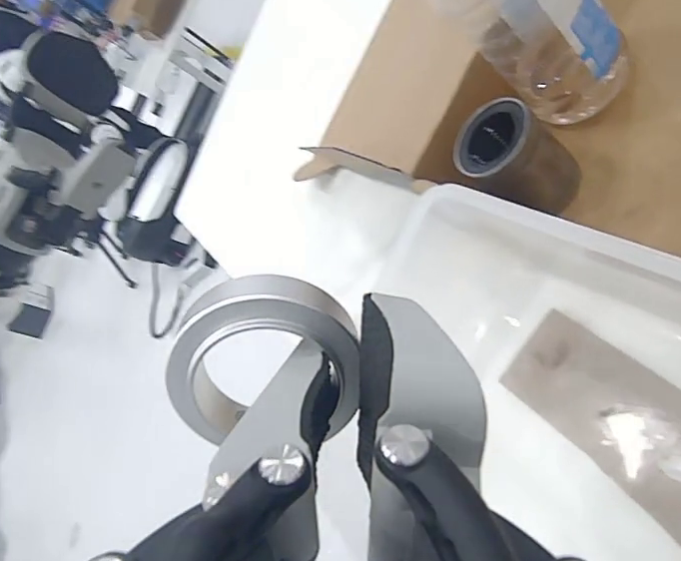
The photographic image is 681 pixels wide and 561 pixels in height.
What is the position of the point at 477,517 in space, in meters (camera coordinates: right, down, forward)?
(0.022, 0.037, 0.070)

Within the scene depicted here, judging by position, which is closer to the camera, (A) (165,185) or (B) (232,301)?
(B) (232,301)

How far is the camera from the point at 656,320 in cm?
25.2

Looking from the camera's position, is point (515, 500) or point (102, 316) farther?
point (102, 316)

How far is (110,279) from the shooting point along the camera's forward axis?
3842 millimetres

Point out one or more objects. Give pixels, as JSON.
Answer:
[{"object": "clear plastic bin", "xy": [606, 244]}, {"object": "silver metal ring", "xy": [262, 354]}]

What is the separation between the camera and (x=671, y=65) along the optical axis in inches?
11.68

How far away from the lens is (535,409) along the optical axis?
0.287 metres

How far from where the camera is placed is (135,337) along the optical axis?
3.099 meters

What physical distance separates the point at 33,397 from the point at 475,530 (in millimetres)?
5033

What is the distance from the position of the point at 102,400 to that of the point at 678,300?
346.2cm

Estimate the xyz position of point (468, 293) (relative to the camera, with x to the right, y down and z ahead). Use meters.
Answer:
(0.088, 0.009, 0.327)

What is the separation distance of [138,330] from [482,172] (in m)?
3.175

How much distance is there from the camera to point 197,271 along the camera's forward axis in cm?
281.9

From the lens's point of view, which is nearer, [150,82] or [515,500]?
[515,500]

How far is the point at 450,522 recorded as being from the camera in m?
0.070

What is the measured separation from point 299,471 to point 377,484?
0.015 meters

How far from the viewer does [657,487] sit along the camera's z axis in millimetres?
224
